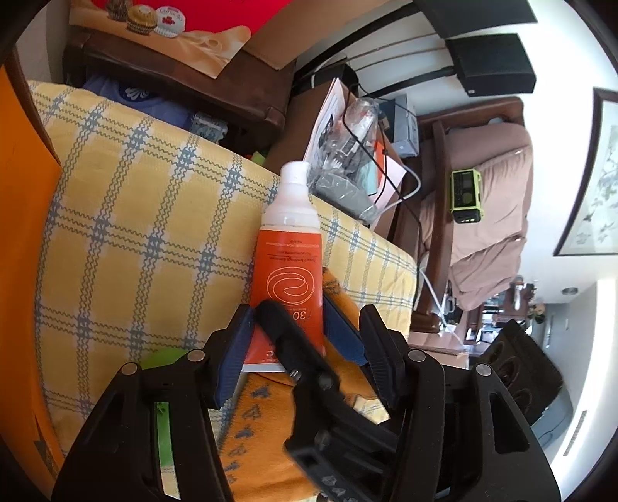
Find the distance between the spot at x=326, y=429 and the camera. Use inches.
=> About 2.7 inches
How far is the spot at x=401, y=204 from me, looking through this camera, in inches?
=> About 23.3 inches
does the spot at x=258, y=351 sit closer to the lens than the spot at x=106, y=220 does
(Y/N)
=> N
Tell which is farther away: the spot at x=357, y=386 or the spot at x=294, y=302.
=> The spot at x=357, y=386
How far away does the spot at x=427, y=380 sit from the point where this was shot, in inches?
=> About 2.4 inches
